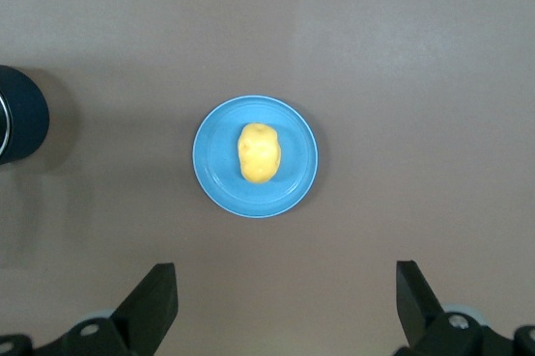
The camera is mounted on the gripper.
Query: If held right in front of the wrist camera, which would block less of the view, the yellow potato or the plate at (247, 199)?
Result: The yellow potato
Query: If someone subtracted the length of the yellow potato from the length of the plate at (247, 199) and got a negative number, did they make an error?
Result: Yes
